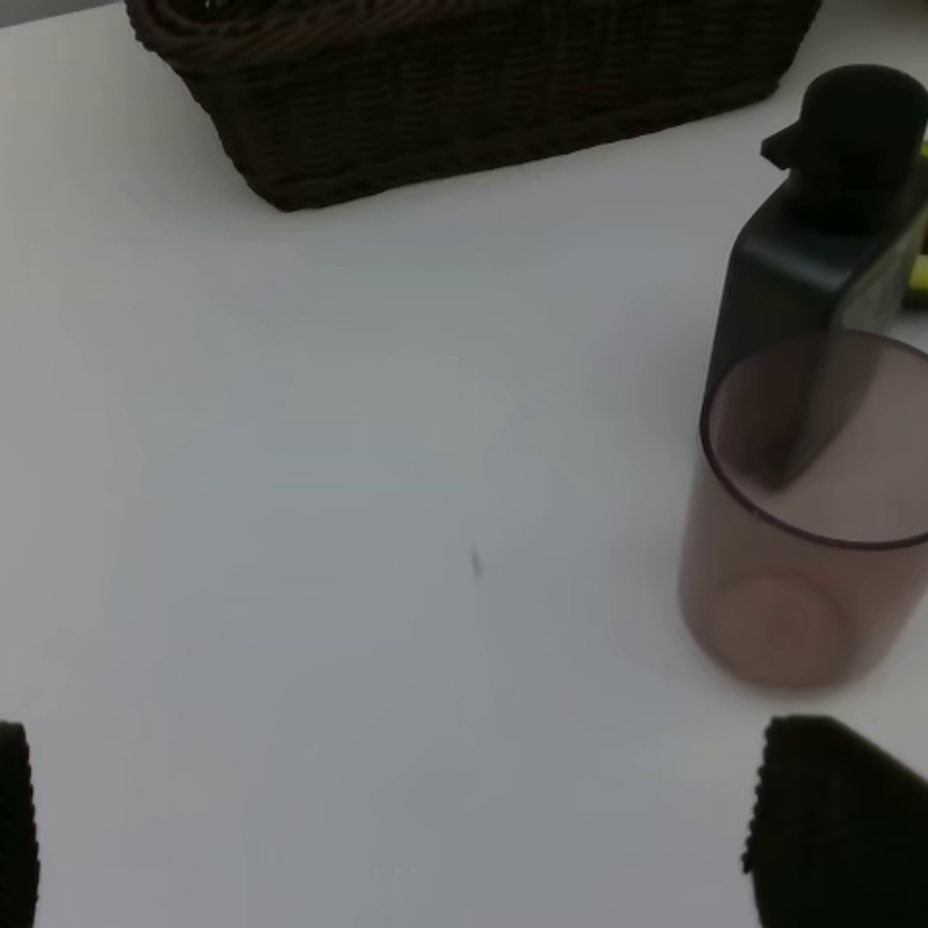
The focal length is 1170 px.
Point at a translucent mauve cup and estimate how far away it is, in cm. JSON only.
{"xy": [830, 497], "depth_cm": 36.3}
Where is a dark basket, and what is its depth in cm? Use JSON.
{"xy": [337, 101], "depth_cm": 46.3}
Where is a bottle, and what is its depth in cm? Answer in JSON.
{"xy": [822, 261], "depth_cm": 33.8}
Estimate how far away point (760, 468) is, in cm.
36.2
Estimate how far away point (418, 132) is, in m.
0.487
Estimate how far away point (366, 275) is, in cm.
48.0
